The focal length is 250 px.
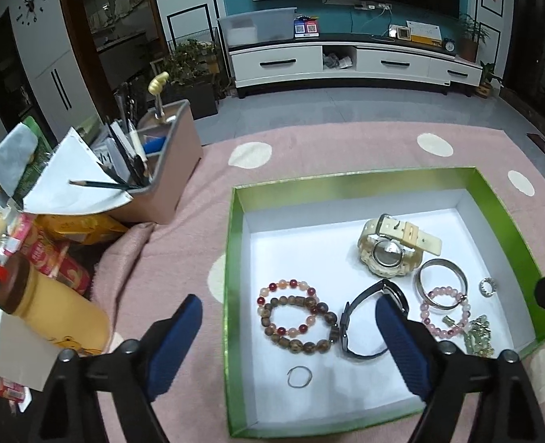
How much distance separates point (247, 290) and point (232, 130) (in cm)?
127.9

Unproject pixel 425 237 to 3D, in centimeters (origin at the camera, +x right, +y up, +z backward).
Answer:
(13.3, -1.3, -18.6)

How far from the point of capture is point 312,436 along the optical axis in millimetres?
97

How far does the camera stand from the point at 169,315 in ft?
0.764

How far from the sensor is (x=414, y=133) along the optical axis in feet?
1.249

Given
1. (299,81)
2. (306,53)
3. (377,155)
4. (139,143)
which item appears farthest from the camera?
(299,81)

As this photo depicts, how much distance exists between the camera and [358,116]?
4.233 feet

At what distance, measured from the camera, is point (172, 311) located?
0.775 feet

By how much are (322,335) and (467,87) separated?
243.2cm

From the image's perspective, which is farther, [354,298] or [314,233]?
[314,233]

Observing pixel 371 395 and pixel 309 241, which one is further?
pixel 309 241

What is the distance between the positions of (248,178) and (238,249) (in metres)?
0.160

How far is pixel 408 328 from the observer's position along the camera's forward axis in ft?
0.252

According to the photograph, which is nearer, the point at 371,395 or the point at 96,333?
the point at 371,395

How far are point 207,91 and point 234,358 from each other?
5.222ft

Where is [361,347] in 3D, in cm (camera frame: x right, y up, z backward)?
(7.7, -11.1, -18.7)

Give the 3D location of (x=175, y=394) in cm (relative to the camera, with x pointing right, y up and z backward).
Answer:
(-9.5, -16.2, -17.8)

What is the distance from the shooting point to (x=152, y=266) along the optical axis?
0.905 ft

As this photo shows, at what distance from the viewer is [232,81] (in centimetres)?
157.3

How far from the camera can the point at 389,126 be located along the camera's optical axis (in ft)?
1.283

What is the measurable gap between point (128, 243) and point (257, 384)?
226mm

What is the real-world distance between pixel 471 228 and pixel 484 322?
119mm

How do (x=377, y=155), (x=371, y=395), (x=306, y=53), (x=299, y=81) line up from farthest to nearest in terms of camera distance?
(x=299, y=81) → (x=306, y=53) → (x=377, y=155) → (x=371, y=395)
